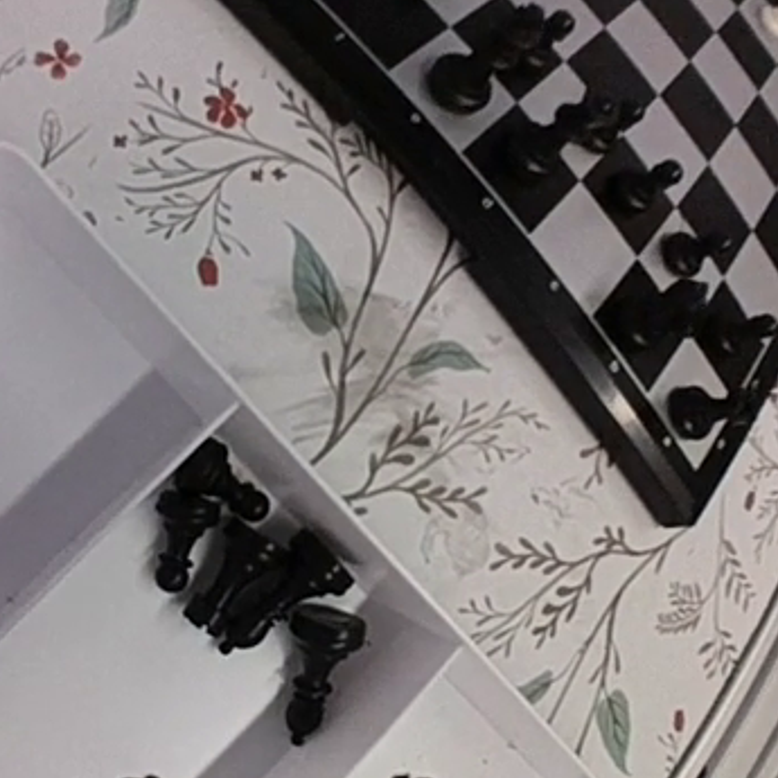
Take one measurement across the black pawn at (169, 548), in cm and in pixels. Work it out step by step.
Actual size ≈ 2.3 cm
Edges: (155, 578), (194, 497)
Size in the image = √((194 - 155)² + (578 - 497)²) = 90 px
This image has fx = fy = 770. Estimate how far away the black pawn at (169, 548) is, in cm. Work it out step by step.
Depth = focal length × actual size / size in the image = 770 × 2.3 / 90 = 19.7 cm
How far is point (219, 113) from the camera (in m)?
0.206
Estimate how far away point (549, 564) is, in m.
0.224
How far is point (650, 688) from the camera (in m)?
0.233
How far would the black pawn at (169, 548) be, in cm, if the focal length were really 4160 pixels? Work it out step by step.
Depth = focal length × actual size / size in the image = 4160 × 2.3 / 90 = 106.3 cm
